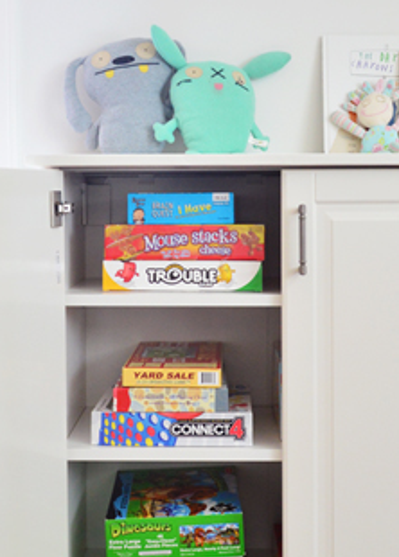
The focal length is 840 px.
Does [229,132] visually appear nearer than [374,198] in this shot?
No

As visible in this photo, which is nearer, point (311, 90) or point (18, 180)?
point (18, 180)

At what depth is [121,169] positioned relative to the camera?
5.73 ft

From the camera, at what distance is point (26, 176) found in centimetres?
145

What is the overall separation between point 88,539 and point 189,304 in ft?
2.48

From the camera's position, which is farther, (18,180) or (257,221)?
(257,221)

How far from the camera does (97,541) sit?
205 centimetres

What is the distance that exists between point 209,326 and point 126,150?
1.52 feet

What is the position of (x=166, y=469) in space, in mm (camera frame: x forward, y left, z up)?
(2002, 80, -455)

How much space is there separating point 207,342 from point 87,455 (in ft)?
1.45

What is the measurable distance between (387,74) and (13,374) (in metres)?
1.14

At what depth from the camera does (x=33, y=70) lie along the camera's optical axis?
2.01 m

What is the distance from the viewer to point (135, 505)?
1.77 metres

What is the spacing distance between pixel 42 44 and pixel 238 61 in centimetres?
47

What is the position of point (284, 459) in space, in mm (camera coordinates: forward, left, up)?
(1623, -163, -346)

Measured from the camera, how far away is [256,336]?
202 centimetres

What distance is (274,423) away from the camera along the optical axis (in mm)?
1853

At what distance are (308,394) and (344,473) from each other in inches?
6.5

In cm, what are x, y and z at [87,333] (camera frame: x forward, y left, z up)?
(202, 27, -13)

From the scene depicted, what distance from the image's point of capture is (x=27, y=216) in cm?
146

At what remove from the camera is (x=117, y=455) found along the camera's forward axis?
164 cm
